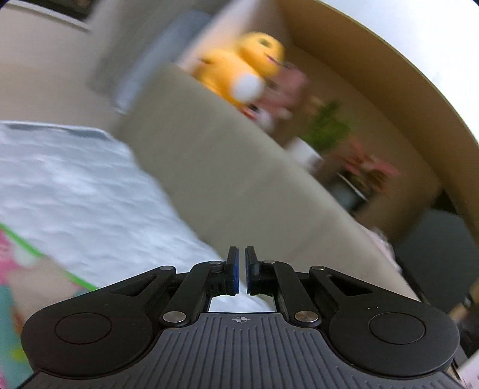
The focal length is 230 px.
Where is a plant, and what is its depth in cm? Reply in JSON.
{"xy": [326, 130], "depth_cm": 78.0}
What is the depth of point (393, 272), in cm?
47.1
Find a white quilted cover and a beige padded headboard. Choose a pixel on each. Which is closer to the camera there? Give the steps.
White quilted cover: at (75, 193), depth ≈ 37.2 cm
Beige padded headboard: at (228, 180), depth ≈ 57.4 cm
Compare the depths: 37.2 < 57.4
Closer: white quilted cover
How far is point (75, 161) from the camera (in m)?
0.426
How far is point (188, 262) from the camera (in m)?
0.482
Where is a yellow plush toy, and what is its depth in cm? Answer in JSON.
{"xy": [235, 73], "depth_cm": 71.2}
